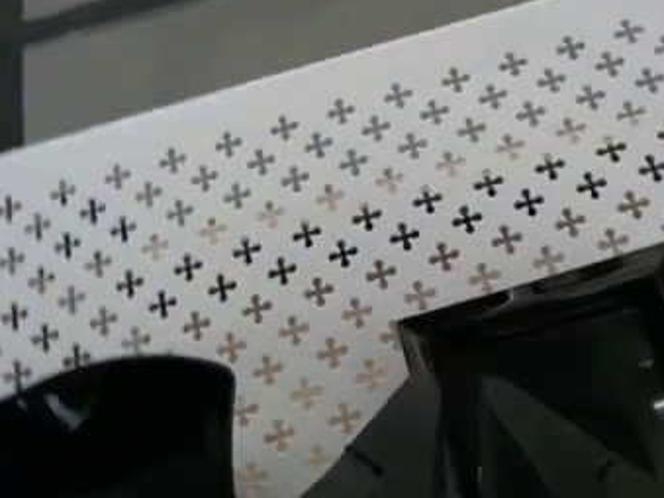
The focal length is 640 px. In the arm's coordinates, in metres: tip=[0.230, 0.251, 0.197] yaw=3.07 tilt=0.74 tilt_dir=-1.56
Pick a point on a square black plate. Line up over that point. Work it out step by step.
Square black plate: at (610, 355)
Going straight down, the gripper lands at: (466, 436)
Offset right in the picture ≈ 0.032 m
Offset up in the picture ≈ 0.015 m
Picture right, in the arm's axes = (cos(yaw), sin(yaw)) = (cos(3.07), sin(3.07)) = (-0.997, 0.072)
Picture up, in the arm's axes = (-sin(yaw), cos(yaw)) = (-0.072, -0.997)
Move = offset right × picture right + offset up × picture up = 0.032 × (-0.997, 0.072) + 0.015 × (-0.072, -0.997) = (-0.033, -0.013) m
New position = tip + move = (0.230, 0.251) + (-0.033, -0.013) = (0.197, 0.238) m
Distance to move = √((-0.033)² + (-0.013)²) = 0.035 m
Already lined up (within 0.02 m)? 0.035 ≥ 0.02, so no
